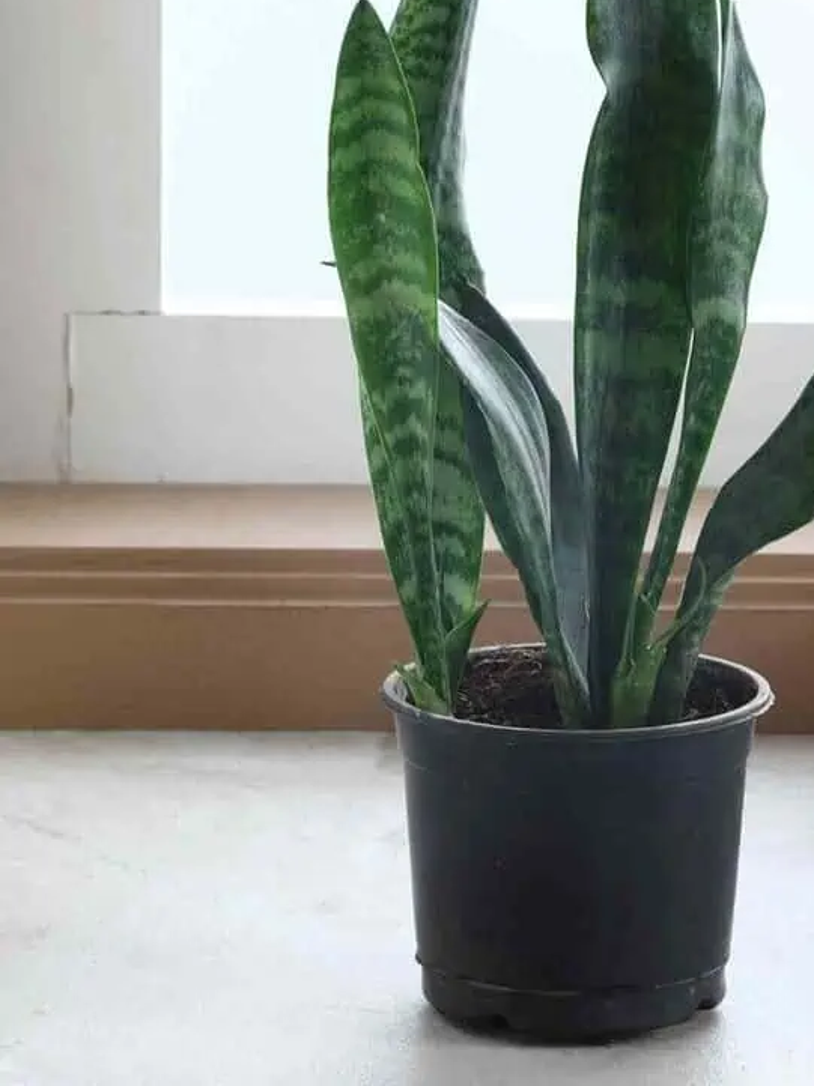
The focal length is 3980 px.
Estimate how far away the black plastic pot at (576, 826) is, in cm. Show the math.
Edge pixels: (383, 697), (772, 697)
Physical size ≈ 12.3 cm
Apparent size = 772 - 383 = 389 px
Distance = focal length * physical size / apparent size = 3980 * 12.3 / 389 = 125.8 cm
